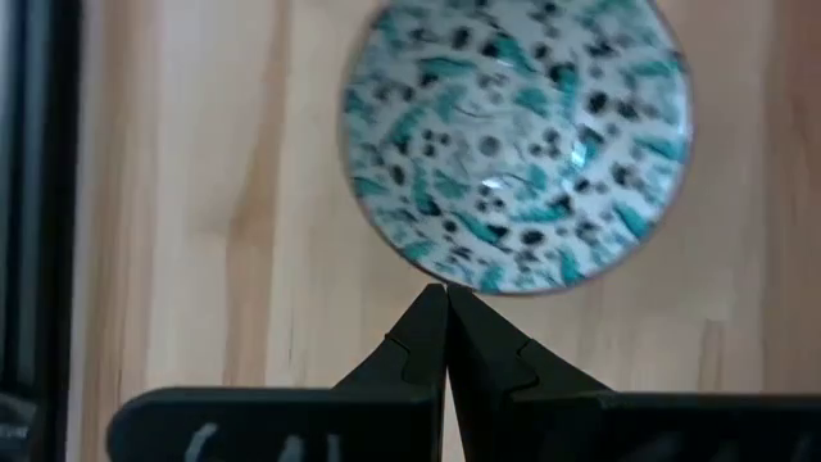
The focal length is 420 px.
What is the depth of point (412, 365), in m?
0.064
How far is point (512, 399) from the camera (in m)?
0.059
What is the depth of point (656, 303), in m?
0.201
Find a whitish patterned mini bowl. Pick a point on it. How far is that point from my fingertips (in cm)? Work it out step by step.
Where the fingertips would meet: at (452, 307), depth ≈ 11.0 cm
Whitish patterned mini bowl: at (517, 102), depth ≈ 18.4 cm
Forward = object depth - fingertip depth = 18.4 - 11.0 = 7.4 cm
Right of the fingertips ≈ 3.6 cm
Down from the fingertips ≈ -7.8 cm
Distance = √(forward² + right² + down²) = √(7.4² + 3.6² + (-7.8)²) = 11.3 cm
